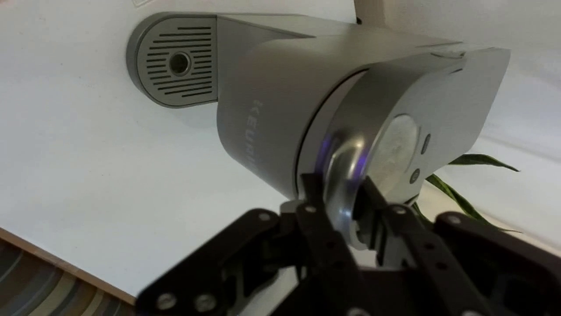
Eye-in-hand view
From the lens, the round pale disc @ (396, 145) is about 0.190 m away.
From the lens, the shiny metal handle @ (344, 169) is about 0.162 m away.
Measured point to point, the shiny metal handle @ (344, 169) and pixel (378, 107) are 0.037 m apart.
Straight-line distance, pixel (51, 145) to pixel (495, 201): 1.109 m.
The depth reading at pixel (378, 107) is 0.165 m.
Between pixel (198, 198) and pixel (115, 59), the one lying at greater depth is pixel (198, 198).
